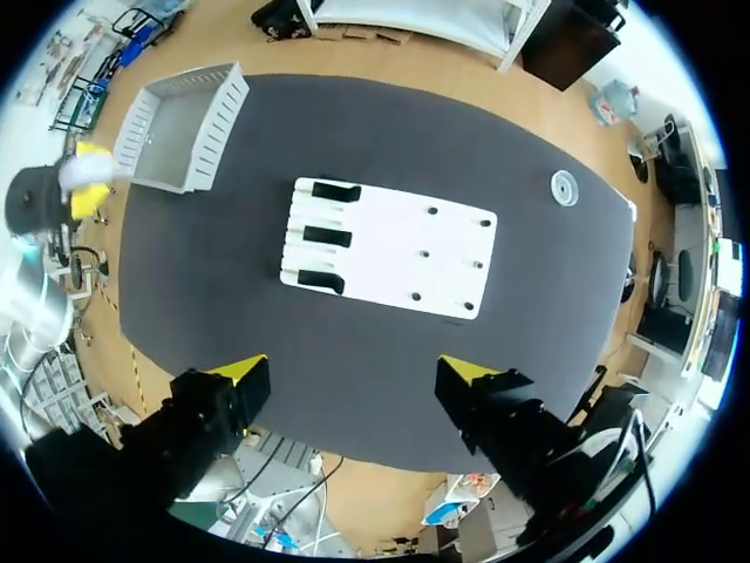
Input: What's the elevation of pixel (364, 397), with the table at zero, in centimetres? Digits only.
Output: 0.0
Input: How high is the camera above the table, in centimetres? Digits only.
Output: 34.5
